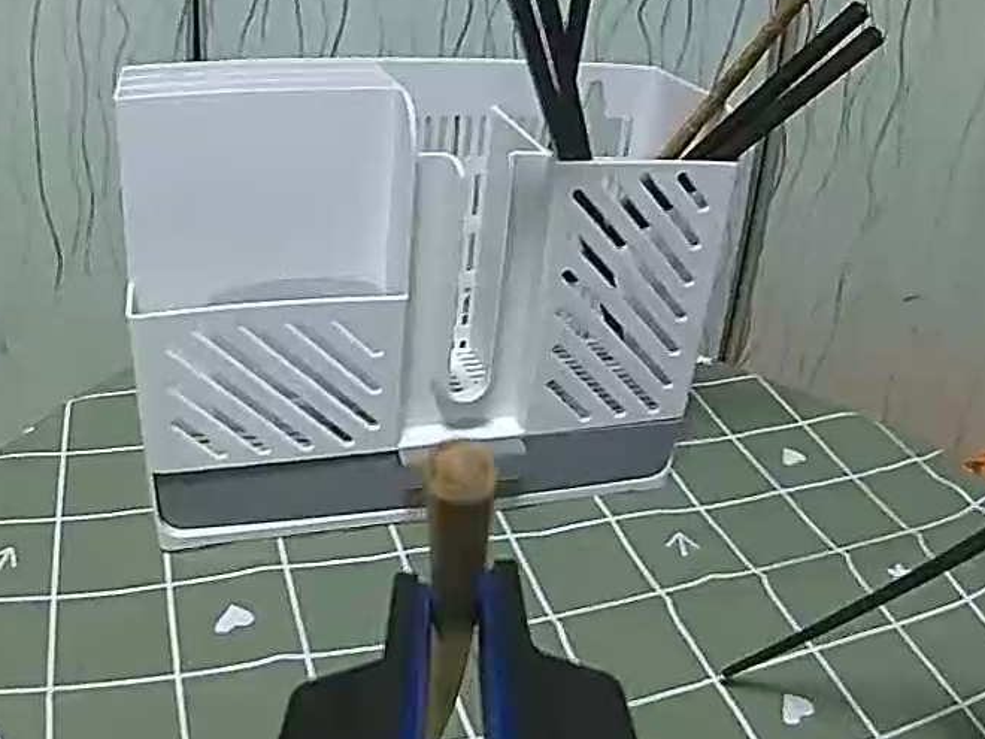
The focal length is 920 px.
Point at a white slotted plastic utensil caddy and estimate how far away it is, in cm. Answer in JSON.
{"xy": [367, 264], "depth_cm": 34.6}
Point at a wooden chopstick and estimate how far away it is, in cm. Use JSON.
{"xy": [732, 76], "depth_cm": 34.4}
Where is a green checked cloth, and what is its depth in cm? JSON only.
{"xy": [36, 669], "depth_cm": 30.6}
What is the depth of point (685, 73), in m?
0.67
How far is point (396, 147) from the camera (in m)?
0.32
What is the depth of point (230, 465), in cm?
35.5
